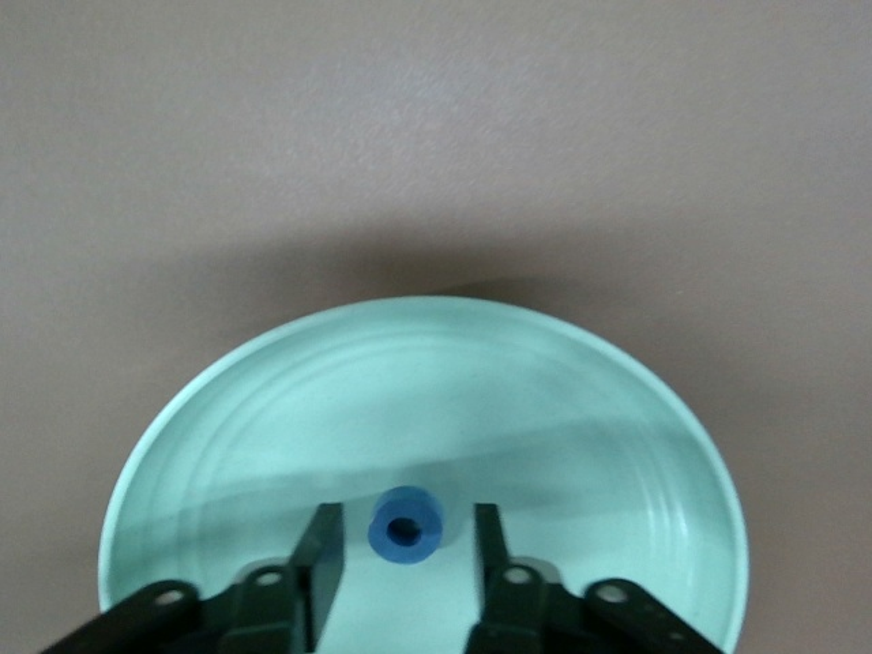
* **wrist image vertical delta from the tool axis to the green plate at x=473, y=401:** 4.1 centimetres up
* **left or right from the fingertips to the green plate:** Right
